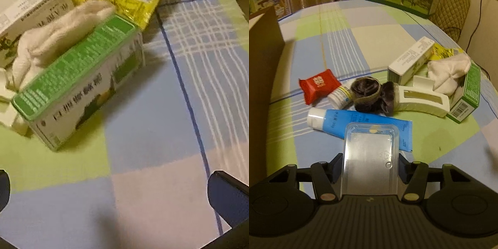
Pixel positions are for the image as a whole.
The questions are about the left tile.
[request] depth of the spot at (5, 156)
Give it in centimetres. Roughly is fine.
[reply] 27 cm
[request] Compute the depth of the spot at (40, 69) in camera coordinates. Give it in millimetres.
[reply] 252 mm
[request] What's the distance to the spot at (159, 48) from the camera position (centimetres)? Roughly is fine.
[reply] 30 cm
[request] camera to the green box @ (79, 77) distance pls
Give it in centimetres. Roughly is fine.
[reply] 23 cm
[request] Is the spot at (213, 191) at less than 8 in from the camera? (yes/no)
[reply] yes
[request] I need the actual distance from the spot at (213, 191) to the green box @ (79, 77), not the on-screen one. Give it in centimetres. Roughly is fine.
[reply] 14 cm
